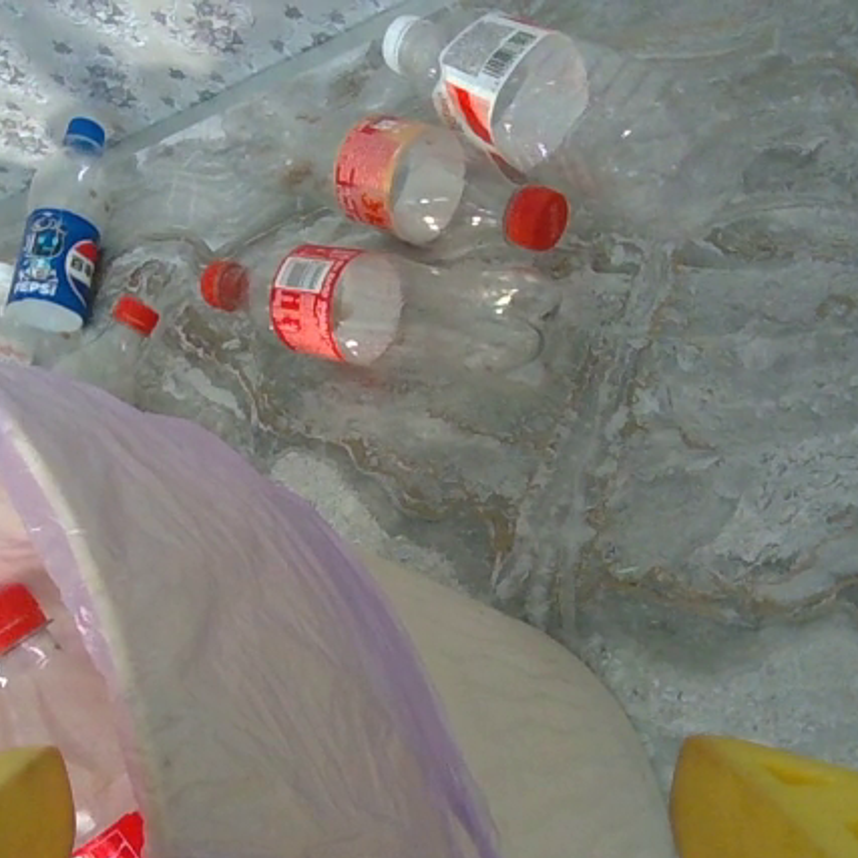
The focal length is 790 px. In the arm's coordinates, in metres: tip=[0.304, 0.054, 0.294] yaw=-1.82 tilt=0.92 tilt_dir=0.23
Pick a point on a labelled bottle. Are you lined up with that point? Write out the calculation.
Labelled bottle: pixel (350, 306)
Going straight down, the gripper lands at: (733, 761)
Gap right in the picture ≈ -0.144 m
Gap up in the picture ≈ 0.235 m
Picture right, in the arm's axes = (cos(yaw), sin(yaw)) = (cos(-1.82), sin(-1.82)) = (-0.247, -0.969)
Picture up, in the arm's axes = (-sin(yaw), cos(yaw)) = (0.969, -0.247)
Move = gap right × picture right + gap up × picture up = -0.144 × (-0.247, -0.969) + 0.235 × (0.969, -0.247) = (0.263, 0.081) m
New position = tip + move = (0.304, 0.054) + (0.263, 0.081) = (0.567, 0.135) m
Length of the move = √(0.263² + 0.081²) = 0.275 m
Lined up (within 0.02 m)? 0.275 ≥ 0.02, so no
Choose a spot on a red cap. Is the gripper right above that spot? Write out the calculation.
Red cap: pixel (7, 617)
Going straight down, the gripper lands at: (733, 761)
Gap right in the picture ≈ -0.192 m
Gap up in the picture ≈ 0.051 m
Picture right, in the arm's axes = (cos(yaw), sin(yaw)) = (cos(-1.82), sin(-1.82)) = (-0.247, -0.969)
Picture up, in the arm's axes = (-sin(yaw), cos(yaw)) = (0.969, -0.247)
Move = gap right × picture right + gap up × picture up = -0.192 × (-0.247, -0.969) + 0.051 × (0.969, -0.247) = (0.097, 0.173) m
New position = tip + move = (0.304, 0.054) + (0.097, 0.173) = (0.401, 0.227) m
Length of the move = √(0.097² + 0.173²) = 0.198 m
Lined up (within 0.02 m)? 0.198 ≥ 0.02, so no
